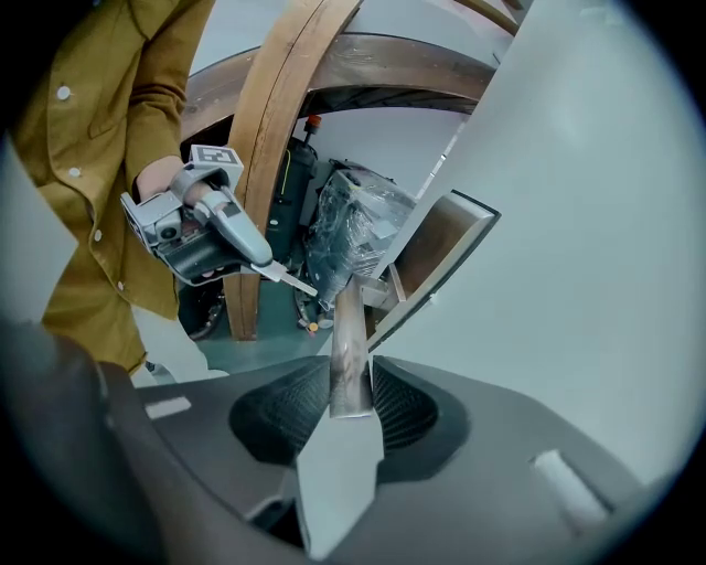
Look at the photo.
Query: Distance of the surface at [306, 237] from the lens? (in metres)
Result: Approx. 1.263 metres
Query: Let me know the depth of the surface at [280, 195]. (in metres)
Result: Approx. 0.947 metres
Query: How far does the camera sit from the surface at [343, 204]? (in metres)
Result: Approx. 0.783 metres
